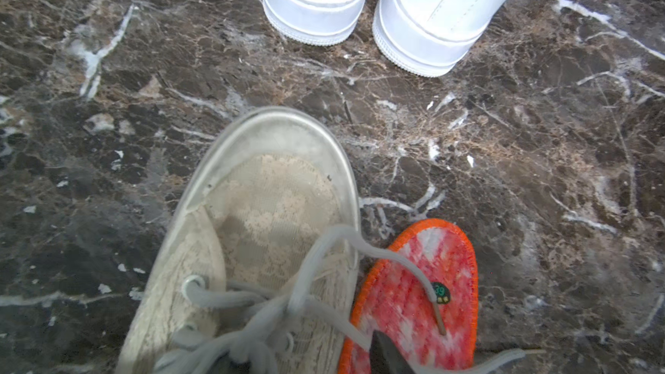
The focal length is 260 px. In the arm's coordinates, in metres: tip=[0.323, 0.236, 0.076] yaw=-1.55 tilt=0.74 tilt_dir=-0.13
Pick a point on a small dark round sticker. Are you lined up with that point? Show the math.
Small dark round sticker: pixel (441, 293)
Where the gripper would land if lowered straight down: (294, 318)
Offset right in the image ≈ 0.092 m
Offset up in the image ≈ 0.014 m
Image right, in the arm's axes = (cos(yaw), sin(yaw)) = (cos(-1.55), sin(-1.55)) = (0.021, -1.000)
Image up, in the arm's axes = (-sin(yaw), cos(yaw)) = (1.000, 0.021)
Move = offset right × image right + offset up × image up = 0.092 × (0.021, -1.000) + 0.014 × (1.000, 0.021) = (0.016, -0.092) m
New position = tip + move = (0.323, 0.236) + (0.016, -0.092) = (0.339, 0.144) m
Distance to move = √(0.016² + (-0.092)²) = 0.093 m
Lined up (within 0.02 m)? 0.093 ≥ 0.02, so no
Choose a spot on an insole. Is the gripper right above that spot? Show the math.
Insole: pixel (411, 301)
Where the gripper would land if lowered straight down: (294, 318)
Offset right in the image ≈ 0.072 m
Offset up in the image ≈ 0.010 m
Image right, in the arm's axes = (cos(yaw), sin(yaw)) = (cos(-1.55), sin(-1.55)) = (0.021, -1.000)
Image up, in the arm's axes = (-sin(yaw), cos(yaw)) = (1.000, 0.021)
Move = offset right × image right + offset up × image up = 0.072 × (0.021, -1.000) + 0.010 × (1.000, 0.021) = (0.012, -0.072) m
New position = tip + move = (0.323, 0.236) + (0.012, -0.072) = (0.335, 0.164) m
Distance to move = √(0.012² + (-0.072)²) = 0.073 m
Lined up (within 0.02 m)? 0.073 ≥ 0.02, so no
